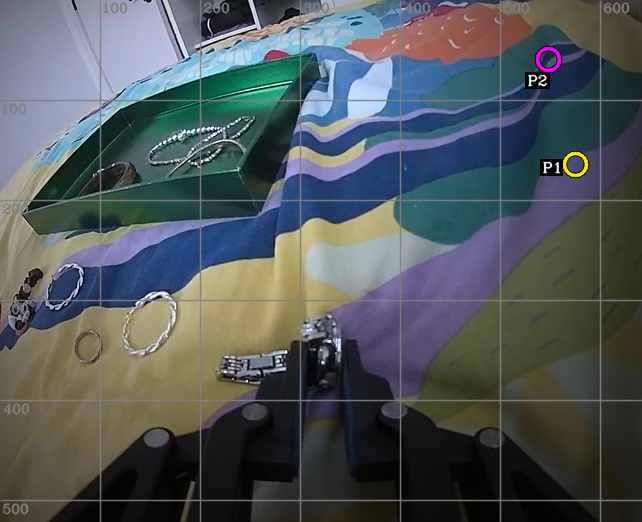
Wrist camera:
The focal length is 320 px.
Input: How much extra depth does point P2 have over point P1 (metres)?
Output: 0.033 m, approximately.
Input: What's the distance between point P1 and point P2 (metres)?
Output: Somewhere around 0.101 m.
